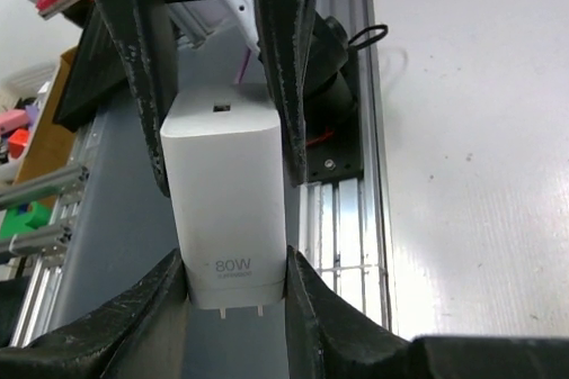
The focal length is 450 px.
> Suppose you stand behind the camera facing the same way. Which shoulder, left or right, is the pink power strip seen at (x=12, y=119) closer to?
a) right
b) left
b)
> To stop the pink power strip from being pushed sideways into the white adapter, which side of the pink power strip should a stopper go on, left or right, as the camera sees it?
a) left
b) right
b)
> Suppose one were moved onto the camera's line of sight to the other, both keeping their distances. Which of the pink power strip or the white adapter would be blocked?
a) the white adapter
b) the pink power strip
b)
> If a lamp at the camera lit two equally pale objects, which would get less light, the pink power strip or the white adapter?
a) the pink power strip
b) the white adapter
a)
